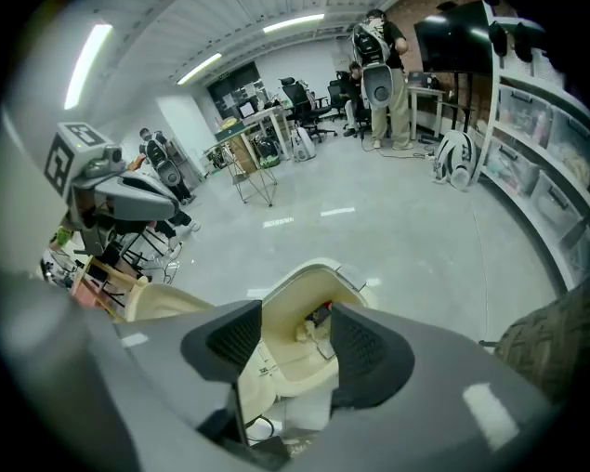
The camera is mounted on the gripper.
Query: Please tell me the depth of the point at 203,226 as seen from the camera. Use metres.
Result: 1.523 metres.
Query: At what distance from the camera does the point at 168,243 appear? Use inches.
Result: Roughly 52.5 inches.
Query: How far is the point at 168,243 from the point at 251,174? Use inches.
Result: About 60.2 inches.
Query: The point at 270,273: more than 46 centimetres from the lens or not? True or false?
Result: true
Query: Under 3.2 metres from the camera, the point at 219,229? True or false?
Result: true
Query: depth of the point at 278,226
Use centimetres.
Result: Somewhere near 107.1 centimetres.
